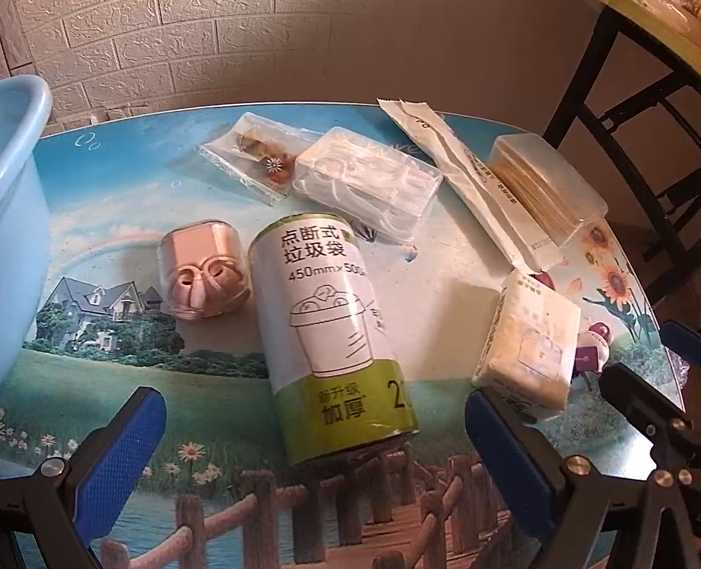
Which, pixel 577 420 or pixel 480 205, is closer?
pixel 577 420

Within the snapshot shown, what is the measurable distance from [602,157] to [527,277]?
37.69 inches

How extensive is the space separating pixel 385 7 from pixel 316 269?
1.929 feet

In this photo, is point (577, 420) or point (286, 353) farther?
point (577, 420)

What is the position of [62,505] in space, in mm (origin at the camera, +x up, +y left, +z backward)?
(-46, 57, -45)

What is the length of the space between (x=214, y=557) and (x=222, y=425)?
0.058 meters

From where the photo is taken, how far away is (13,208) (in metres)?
0.097

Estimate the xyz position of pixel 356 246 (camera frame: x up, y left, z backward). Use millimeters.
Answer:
(16, -2, -148)

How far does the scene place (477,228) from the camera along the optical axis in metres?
0.219

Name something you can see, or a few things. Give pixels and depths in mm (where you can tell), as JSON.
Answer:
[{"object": "pink case", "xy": [202, 278], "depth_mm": 144}, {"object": "clear packet", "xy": [256, 160]}]

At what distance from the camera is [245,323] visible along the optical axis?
162mm

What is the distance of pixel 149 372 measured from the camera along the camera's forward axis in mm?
141

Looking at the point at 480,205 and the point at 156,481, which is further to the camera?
the point at 480,205

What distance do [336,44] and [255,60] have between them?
14.8cm

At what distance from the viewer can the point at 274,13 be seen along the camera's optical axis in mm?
467

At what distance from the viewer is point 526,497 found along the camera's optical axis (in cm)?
6.8

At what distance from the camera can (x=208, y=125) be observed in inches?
9.65

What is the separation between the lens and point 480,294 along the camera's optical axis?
0.192 metres
